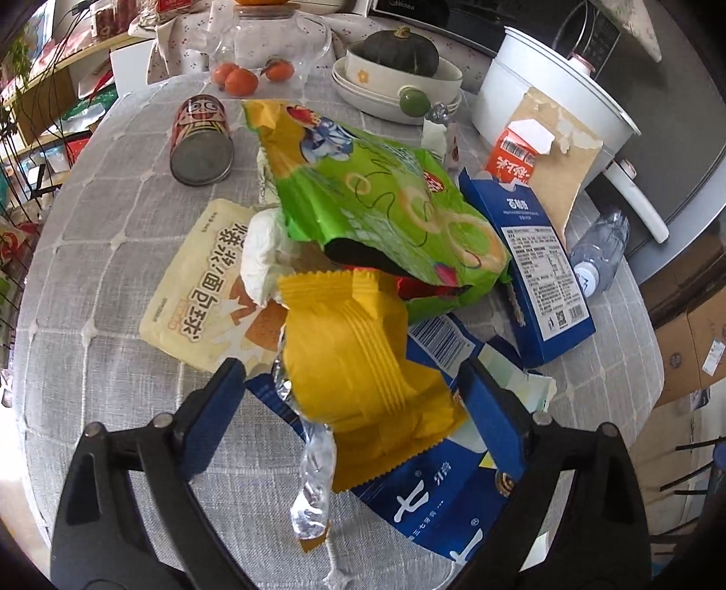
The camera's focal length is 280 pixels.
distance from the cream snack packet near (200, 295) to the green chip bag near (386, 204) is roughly 0.10 metres
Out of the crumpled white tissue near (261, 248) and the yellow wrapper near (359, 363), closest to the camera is the yellow wrapper.
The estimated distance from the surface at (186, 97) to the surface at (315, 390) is 0.37 metres.
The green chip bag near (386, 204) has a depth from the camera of 0.12 metres.
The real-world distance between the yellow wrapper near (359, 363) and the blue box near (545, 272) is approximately 0.19 metres.
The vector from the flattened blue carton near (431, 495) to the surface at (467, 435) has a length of 0.04 metres.
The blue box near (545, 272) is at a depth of 0.18 metres.
